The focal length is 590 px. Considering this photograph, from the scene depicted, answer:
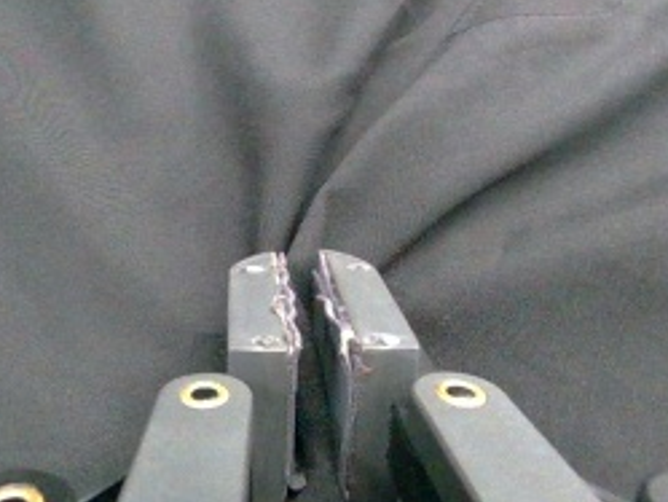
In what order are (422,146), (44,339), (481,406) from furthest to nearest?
(422,146) > (44,339) > (481,406)

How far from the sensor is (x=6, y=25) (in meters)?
0.160

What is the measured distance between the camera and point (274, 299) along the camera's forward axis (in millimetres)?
88

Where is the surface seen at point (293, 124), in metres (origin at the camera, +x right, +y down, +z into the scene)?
(-0.010, -0.030, 0.139)

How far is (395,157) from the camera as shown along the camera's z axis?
0.139 metres

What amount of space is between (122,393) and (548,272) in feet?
0.295

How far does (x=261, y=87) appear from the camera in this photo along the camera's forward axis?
0.149 meters

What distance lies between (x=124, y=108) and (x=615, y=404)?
0.131 meters

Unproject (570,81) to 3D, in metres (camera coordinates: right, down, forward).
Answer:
(0.064, -0.047, 0.173)

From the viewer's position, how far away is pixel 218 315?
11.4 centimetres

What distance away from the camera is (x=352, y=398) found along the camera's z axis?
0.253 ft

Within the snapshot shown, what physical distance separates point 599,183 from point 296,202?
7.9cm

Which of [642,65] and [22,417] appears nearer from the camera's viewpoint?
[22,417]

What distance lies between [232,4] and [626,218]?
12.1 centimetres

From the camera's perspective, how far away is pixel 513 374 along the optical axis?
0.119 meters

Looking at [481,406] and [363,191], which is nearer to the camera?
[481,406]

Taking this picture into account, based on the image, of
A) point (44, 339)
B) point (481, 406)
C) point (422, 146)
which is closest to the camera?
point (481, 406)

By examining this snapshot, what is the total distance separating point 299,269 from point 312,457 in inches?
1.48

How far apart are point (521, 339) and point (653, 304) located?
0.104ft

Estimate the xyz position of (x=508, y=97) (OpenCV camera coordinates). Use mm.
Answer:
(45, -41, 165)

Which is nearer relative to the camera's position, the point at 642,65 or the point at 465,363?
the point at 465,363

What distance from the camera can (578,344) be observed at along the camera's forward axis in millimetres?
125

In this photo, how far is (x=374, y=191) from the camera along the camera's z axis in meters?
0.131
